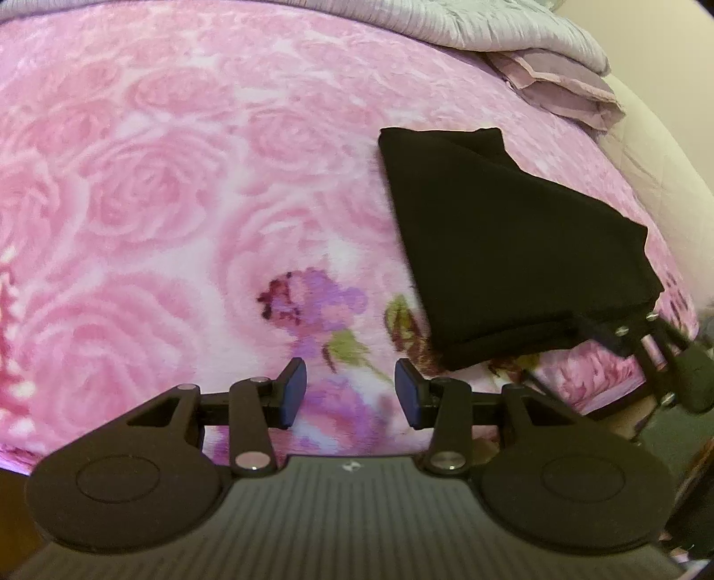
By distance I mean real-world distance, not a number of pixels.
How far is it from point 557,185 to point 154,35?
24.19 inches

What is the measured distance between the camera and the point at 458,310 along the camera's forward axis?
209 millimetres

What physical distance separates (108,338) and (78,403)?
0.127 feet

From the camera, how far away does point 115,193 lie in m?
0.181

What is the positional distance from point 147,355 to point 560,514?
6.85 inches

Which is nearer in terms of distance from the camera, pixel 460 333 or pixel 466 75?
pixel 460 333

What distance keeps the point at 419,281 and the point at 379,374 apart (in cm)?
7.0

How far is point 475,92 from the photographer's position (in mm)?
584

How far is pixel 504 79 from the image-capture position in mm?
764

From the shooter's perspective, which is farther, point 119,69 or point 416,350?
point 119,69

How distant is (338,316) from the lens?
0.196 meters

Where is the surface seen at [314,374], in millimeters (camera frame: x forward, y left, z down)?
(173, 19, 47)

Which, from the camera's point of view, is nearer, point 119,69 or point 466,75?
point 119,69

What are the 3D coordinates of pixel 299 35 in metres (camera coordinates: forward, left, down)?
(0.451, 0.088, -0.431)

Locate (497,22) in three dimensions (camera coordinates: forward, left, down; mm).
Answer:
(625, -396, -713)

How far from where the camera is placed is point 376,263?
0.227 metres

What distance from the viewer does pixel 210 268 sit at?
0.182 m

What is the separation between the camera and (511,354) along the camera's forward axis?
0.742 ft

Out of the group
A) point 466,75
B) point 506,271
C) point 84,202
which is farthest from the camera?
point 466,75

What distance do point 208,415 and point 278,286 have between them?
0.111 metres

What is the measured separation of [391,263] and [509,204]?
0.145 m

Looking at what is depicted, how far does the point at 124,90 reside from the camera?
0.245 meters

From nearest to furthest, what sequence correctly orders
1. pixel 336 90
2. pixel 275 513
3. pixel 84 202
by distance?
pixel 275 513 < pixel 84 202 < pixel 336 90
